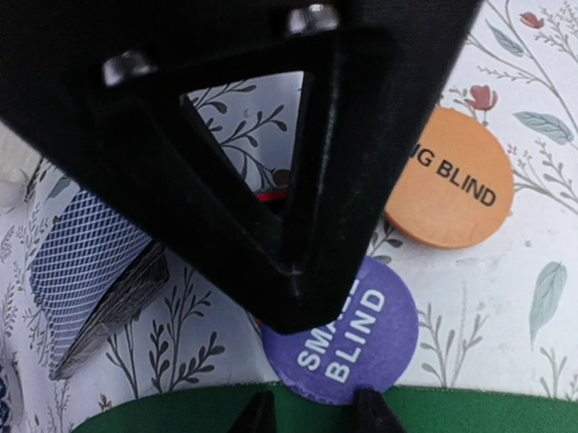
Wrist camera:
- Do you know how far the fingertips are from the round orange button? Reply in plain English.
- Something like 0.076 metres.
